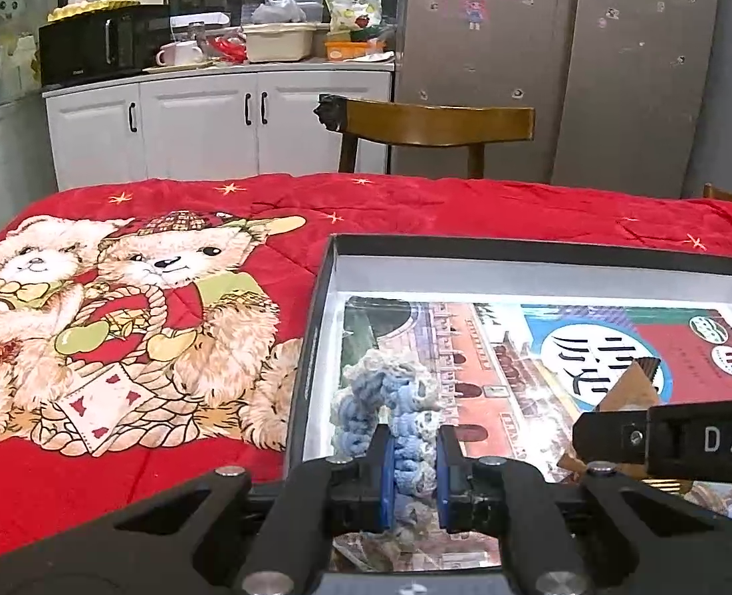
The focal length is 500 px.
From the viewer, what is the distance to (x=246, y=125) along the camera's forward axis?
5.414 ft

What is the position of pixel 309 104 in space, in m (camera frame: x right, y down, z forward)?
(-0.204, -0.662, 1.618)

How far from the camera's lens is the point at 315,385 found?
0.22 metres

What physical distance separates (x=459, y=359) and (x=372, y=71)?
5.028 feet

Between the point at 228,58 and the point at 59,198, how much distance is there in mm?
1423

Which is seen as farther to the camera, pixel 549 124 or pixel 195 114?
pixel 195 114

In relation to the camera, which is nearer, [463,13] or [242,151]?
[463,13]

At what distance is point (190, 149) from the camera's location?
5.553 feet

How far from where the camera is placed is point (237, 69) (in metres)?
1.56

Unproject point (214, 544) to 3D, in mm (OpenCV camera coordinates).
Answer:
(-26, 40, 72)

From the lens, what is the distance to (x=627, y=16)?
3.564 feet

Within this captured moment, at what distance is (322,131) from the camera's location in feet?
5.46

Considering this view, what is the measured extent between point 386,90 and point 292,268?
4.619 ft

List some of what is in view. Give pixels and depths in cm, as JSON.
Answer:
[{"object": "shallow black box", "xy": [538, 250], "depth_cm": 31.0}, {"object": "wooden chair", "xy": [437, 126], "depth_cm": 101.7}, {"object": "red bear-print cloth", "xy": [84, 336], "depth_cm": 27.9}, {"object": "steel fridge", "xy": [563, 36], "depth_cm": 114.7}]

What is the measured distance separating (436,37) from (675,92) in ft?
2.41

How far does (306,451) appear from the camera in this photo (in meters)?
0.19

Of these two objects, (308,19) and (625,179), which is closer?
(625,179)

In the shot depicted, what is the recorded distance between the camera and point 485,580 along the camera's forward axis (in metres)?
0.06
